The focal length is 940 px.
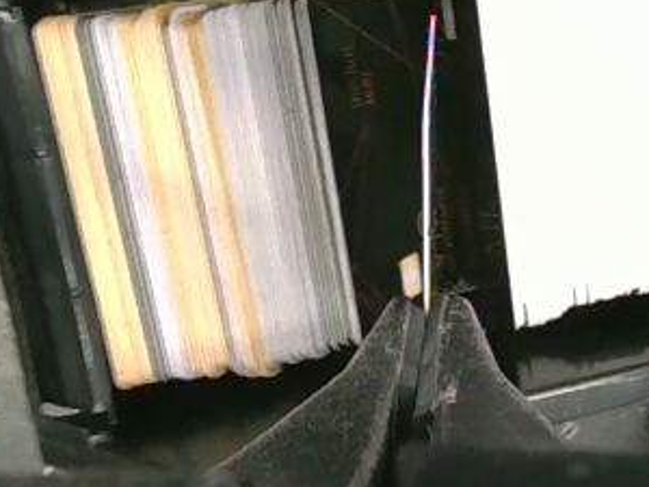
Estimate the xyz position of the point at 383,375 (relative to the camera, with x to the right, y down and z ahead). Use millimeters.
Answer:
(7, 15, 108)

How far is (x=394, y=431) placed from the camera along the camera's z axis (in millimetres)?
91

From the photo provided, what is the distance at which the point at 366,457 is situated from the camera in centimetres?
8.4

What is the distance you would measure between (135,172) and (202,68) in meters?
0.027

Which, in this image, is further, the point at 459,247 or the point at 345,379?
the point at 459,247

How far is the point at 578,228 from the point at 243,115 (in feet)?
0.269

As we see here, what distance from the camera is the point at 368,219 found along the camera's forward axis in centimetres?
22.6

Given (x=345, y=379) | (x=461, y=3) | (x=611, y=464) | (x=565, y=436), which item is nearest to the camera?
(x=611, y=464)

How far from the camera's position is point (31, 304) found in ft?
0.747

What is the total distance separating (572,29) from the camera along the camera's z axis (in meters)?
0.209

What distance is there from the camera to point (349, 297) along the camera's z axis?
22.5 cm

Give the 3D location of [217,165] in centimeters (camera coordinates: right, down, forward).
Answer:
(-2.3, -1.7, 21.5)

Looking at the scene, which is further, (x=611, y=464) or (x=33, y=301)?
(x=33, y=301)

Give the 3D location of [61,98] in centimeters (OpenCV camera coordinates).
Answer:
(-5.5, -3.1, 21.0)

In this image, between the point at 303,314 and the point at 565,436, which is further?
the point at 565,436

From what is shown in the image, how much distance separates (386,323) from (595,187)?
0.106 metres

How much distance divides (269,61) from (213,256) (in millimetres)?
46

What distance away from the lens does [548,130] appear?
0.697 ft

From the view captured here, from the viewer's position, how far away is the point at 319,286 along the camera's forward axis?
223 millimetres

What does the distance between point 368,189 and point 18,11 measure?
8.5cm

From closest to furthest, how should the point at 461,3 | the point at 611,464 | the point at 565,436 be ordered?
the point at 611,464
the point at 461,3
the point at 565,436

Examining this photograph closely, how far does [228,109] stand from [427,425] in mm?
133

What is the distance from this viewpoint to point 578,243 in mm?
219
